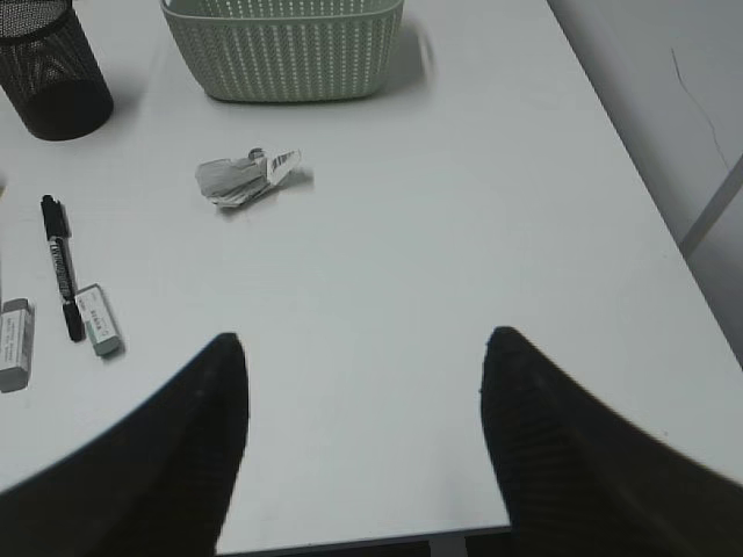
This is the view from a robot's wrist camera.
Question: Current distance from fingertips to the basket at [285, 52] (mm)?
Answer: roughly 379 millimeters

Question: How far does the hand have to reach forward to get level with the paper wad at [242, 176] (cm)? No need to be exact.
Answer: It's 31 centimeters.

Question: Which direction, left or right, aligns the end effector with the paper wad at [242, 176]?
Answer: Left, I think.

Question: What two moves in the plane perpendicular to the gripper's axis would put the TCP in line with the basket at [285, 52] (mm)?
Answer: In the gripper's own frame, pointing the fingers straight at the basket at [285, 52] calls for a shift of 57 millimeters to the left and 35 millimeters up.

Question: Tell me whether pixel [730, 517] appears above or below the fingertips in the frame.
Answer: In the frame, pixel [730, 517] is below the fingertips.

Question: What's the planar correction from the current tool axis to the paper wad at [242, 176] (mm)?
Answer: Shift 87 millimeters to the left and 46 millimeters down.

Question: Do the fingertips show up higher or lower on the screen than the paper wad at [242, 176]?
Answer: In the image, the fingertips appear lower than the paper wad at [242, 176].

